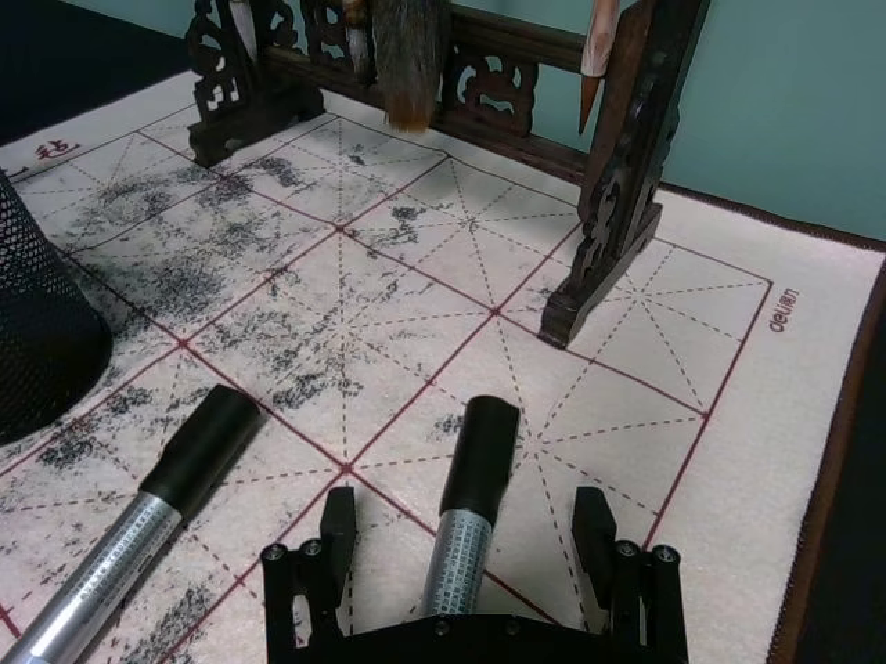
For the black cap at (478,477), the width is 19 millimeters.
The black cap at (478,477) sits 179 millimeters from the camera.
